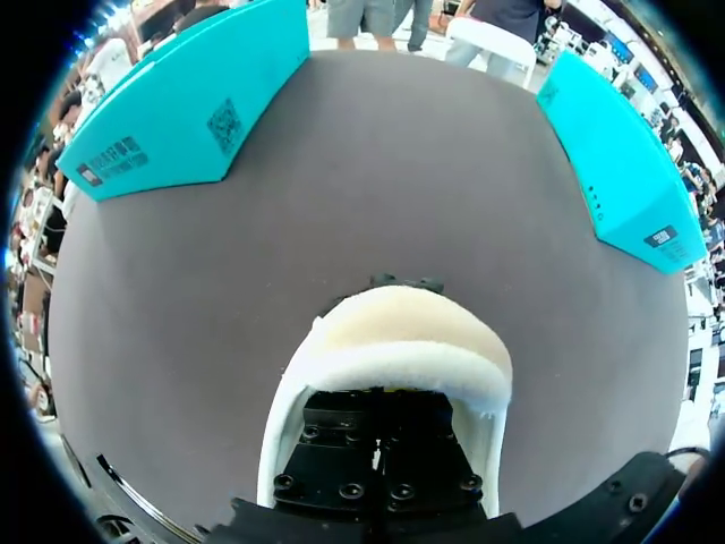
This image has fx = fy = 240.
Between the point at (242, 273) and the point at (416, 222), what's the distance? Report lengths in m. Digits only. 0.136
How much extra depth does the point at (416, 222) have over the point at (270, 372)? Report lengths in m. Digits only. 0.036
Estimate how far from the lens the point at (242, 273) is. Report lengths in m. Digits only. 0.156
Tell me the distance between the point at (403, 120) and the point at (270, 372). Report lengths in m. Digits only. 0.258
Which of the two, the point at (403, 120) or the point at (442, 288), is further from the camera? point at (403, 120)
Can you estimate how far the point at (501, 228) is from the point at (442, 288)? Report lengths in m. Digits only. 0.080
